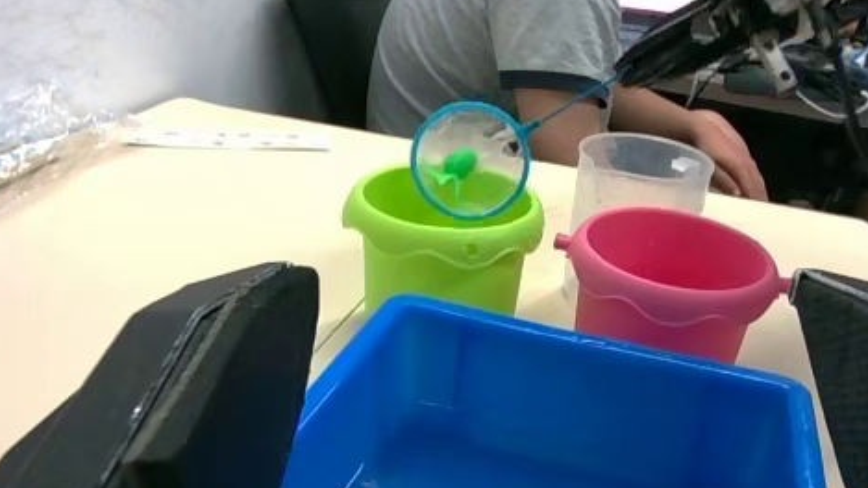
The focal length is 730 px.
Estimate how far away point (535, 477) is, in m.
0.345
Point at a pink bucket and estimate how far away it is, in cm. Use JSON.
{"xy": [656, 302], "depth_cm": 37.3}
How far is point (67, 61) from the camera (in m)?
0.727
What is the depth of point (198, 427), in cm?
6.1
